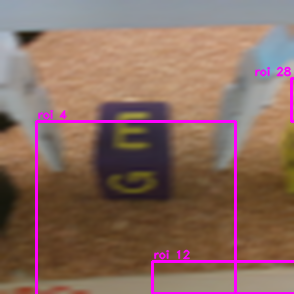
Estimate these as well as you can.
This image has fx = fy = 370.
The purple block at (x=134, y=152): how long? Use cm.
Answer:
4.6 centimeters
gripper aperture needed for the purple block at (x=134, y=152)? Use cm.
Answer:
3.2 centimeters
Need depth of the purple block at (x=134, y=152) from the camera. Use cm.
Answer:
16.2 centimeters
